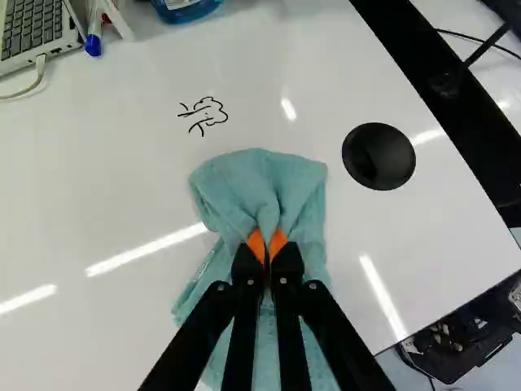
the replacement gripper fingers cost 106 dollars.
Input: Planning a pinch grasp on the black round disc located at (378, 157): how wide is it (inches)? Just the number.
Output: 3.6
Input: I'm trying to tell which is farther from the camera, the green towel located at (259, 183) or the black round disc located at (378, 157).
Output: black round disc
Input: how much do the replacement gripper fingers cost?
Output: the replacement gripper fingers cost 106 dollars.
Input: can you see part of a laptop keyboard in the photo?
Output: yes, at the top left
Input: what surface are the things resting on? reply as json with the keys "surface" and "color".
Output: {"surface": "glossy table", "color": "white"}
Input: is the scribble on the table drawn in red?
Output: no, the scribble is drawn in black.
